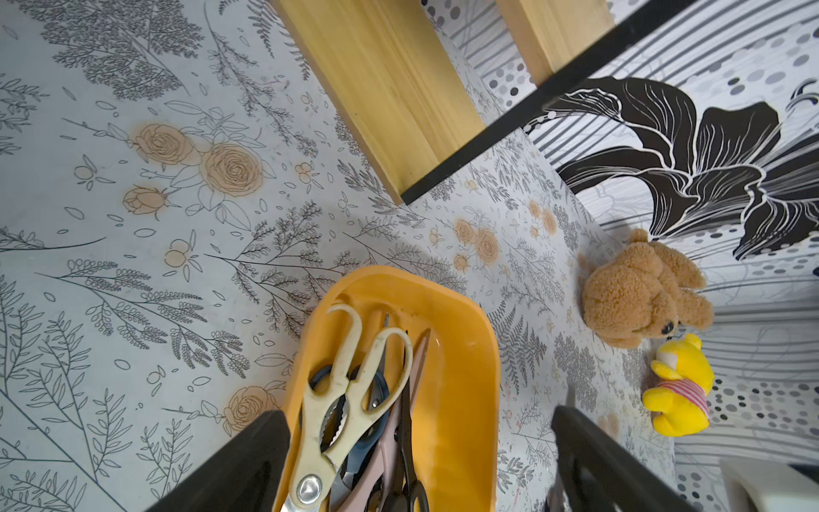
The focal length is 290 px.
Question: how far sideways is the orange storage box at (x=459, y=388) from the tool tip
[a] right 4 cm [b] left 4 cm
Answer: [a]

Question: In gripper-forward terms, how far away is the orange storage box at (x=459, y=388) from the tips?
[a] 4 cm [b] 12 cm [c] 7 cm
Answer: [b]

